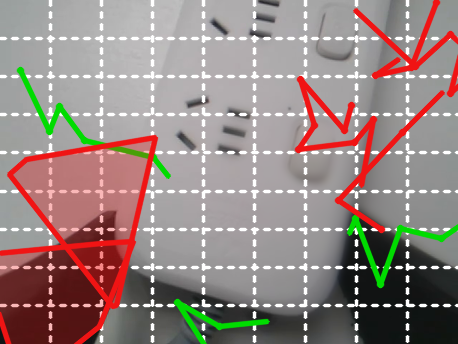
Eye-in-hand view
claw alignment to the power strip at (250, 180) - Right: 0 inches, up: 1 inch.
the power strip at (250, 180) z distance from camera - 4 inches.
